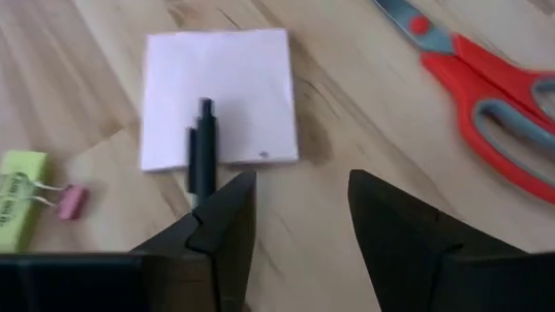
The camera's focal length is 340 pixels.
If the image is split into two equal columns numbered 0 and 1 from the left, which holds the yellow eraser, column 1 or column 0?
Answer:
Column 0.
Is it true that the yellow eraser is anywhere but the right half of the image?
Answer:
Yes.
